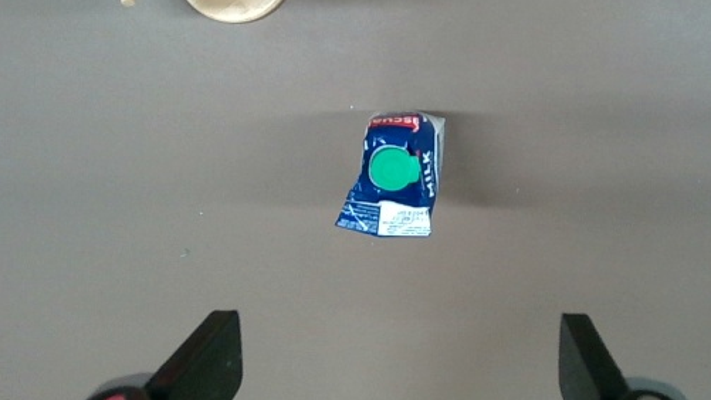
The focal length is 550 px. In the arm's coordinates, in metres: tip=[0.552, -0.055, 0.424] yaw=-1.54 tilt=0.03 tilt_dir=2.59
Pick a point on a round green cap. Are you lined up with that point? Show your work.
Round green cap: at (393, 168)
Where the gripper would land: (427, 183)
Gap right in the picture ≈ -0.023 m
Gap up in the picture ≈ 0.016 m
Picture right, in the arm's axes = (cos(yaw), sin(yaw)) = (cos(-1.54), sin(-1.54)) = (0.031, -1.000)
Picture up, in the arm's axes = (-sin(yaw), cos(yaw)) = (1.000, 0.031)
Move = gap right × picture right + gap up × picture up = -0.023 × (0.031, -1.000) + 0.016 × (1.000, 0.031) = (0.015, 0.023) m
Target = tip + move = (0.552, -0.055) + (0.015, 0.023) = (0.567, -0.032) m
Distance to move = √(0.015² + 0.023²) = 0.027 m
Lined up (within 0.02 m)? 0.027 ≥ 0.02, so no
